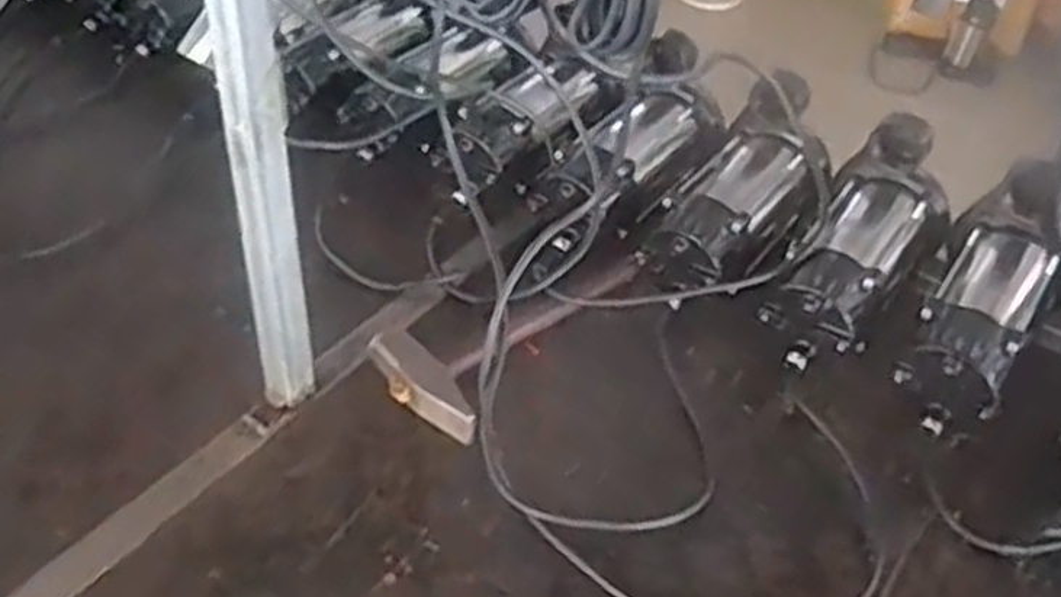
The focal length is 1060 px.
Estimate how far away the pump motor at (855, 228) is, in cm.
100.5
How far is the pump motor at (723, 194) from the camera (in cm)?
105.2
